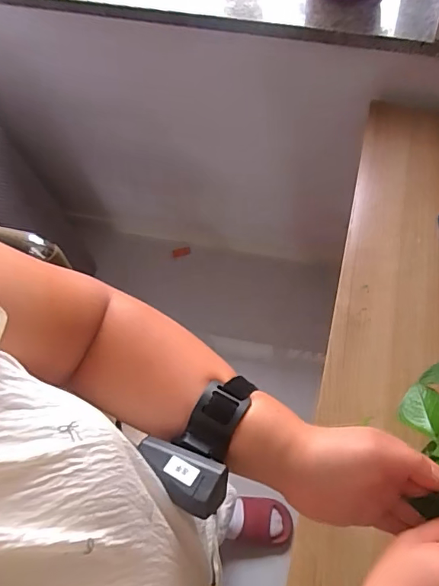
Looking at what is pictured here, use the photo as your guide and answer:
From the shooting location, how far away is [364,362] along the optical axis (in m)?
0.652

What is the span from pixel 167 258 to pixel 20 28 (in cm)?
82.5

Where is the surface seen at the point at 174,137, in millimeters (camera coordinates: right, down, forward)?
(-99, -411, 1221)

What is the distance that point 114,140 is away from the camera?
1297 millimetres

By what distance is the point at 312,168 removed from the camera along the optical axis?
117.0 centimetres

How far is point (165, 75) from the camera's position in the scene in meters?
1.057

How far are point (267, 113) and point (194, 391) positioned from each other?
2.870ft

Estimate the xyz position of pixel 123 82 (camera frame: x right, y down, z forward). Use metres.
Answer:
(-0.207, -0.497, 1.110)

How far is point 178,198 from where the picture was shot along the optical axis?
4.690 feet

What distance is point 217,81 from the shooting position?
1030 mm

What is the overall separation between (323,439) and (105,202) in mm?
1364

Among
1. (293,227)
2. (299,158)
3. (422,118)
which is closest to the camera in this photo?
(422,118)

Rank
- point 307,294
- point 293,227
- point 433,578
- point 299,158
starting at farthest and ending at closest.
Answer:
point 307,294 > point 293,227 > point 299,158 > point 433,578

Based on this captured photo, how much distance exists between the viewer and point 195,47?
973 mm

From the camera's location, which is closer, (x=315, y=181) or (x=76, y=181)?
(x=315, y=181)

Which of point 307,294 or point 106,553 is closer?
point 106,553

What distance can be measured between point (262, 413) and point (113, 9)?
3.061 ft

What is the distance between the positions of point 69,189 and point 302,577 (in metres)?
1.323

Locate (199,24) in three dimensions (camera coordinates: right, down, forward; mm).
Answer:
(-28, -545, 923)

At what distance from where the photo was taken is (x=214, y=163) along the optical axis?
49.64 inches

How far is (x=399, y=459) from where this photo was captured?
1.010ft

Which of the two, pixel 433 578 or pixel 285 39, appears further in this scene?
pixel 285 39

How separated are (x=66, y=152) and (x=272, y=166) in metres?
0.599
